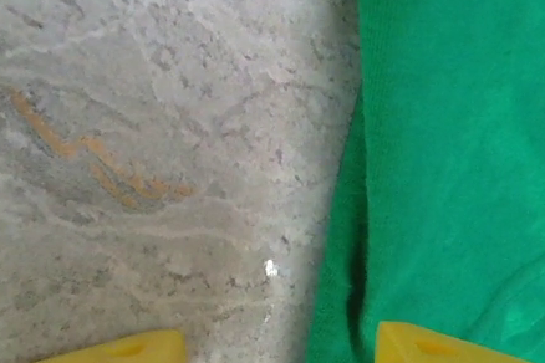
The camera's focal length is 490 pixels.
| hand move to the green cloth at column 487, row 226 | 5.6 cm right / 0.0 cm up / 4.3 cm forward |
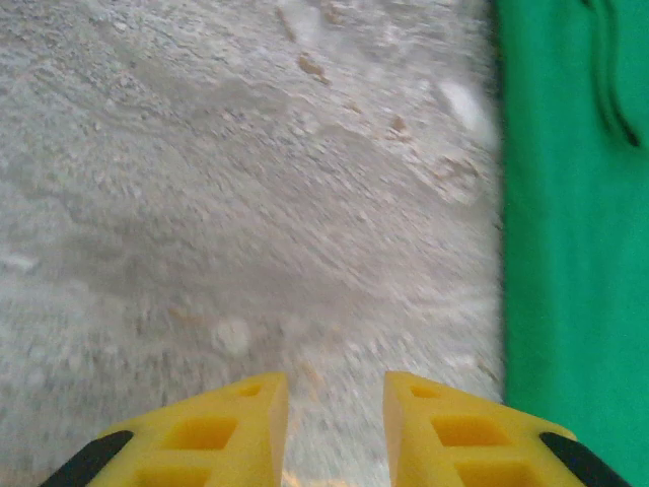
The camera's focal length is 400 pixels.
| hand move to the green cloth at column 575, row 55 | 9.3 cm right / 7.2 cm up / 10.2 cm forward |
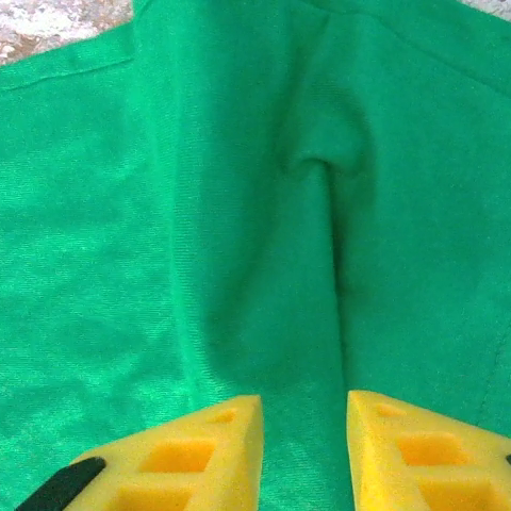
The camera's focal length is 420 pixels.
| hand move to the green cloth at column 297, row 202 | 0.2 cm left / 3.0 cm up / 6.0 cm forward |
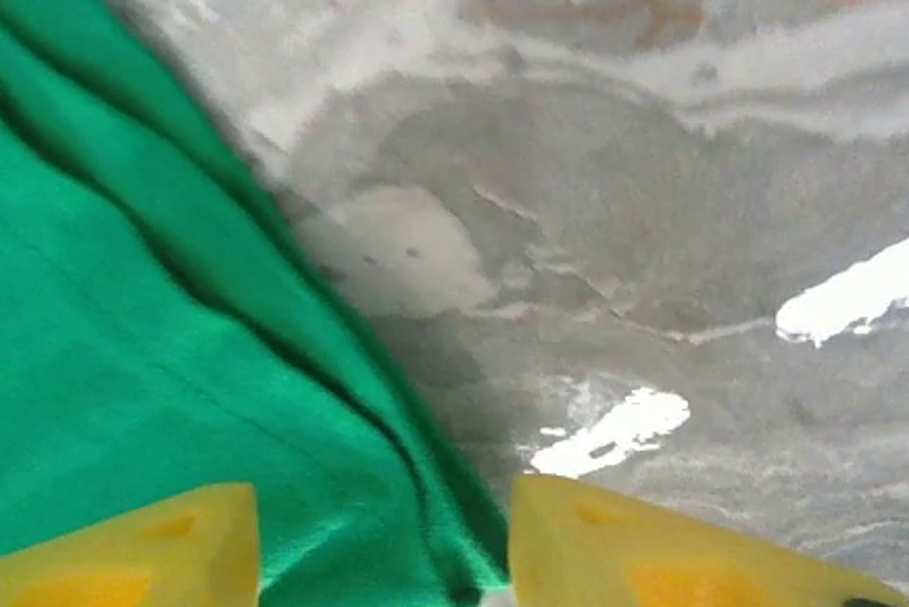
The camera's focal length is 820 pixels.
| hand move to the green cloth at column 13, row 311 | 6.0 cm left / 0.1 cm up / 4.3 cm forward |
